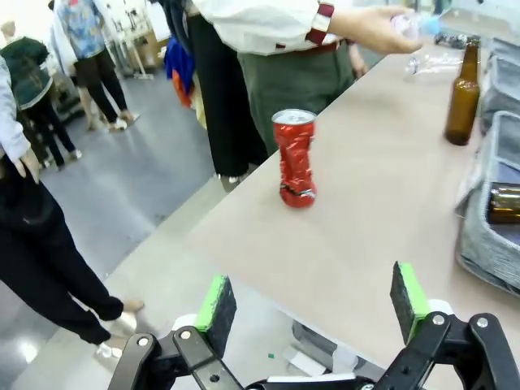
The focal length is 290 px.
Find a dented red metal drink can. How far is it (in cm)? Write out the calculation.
Location: (294, 158)
Opposite edges: (293, 109), (293, 207)
Span in the image = 207 − 109 = 98 px
Physical span ≈ 13.1 cm
Depth = focal length × physical span / span in the image = 290 × 13.1 / 98 = 38.8 cm
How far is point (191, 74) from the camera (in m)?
1.869
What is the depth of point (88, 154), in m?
2.661
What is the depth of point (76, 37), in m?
2.096
